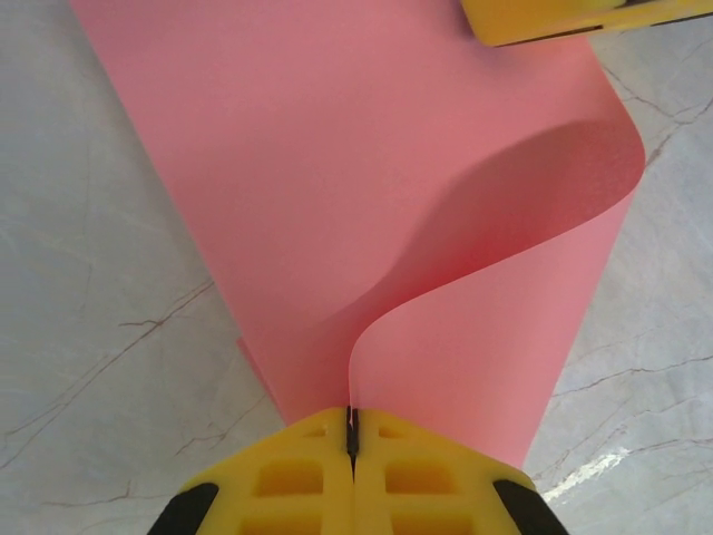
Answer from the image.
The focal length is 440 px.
Prompt: So how far away from us is the spot at <166, 410> in this picture?
Response: The depth at the spot at <166, 410> is 95 millimetres.

Prompt: How far off is the sheet at pixel <334, 167> from whoever took this picture?
Response: The camera is separated from the sheet at pixel <334, 167> by 93 millimetres.

Prompt: At what distance from the camera does the spot at <282, 344> appear?
Response: The distance from the camera to the spot at <282, 344> comes out to 96 millimetres.

Prompt: What distance is the spot at <264, 135> from the camera at?
Response: The estimated depth of the spot at <264, 135> from the camera is 90 millimetres.

Prompt: Quick one: the spot at <342, 212> nearer the lens than the spot at <592, 434>? (yes/no)
Response: yes

Prompt: What's the range from the camera to the spot at <514, 246>?
Response: From the lens, the spot at <514, 246> is about 102 millimetres away.

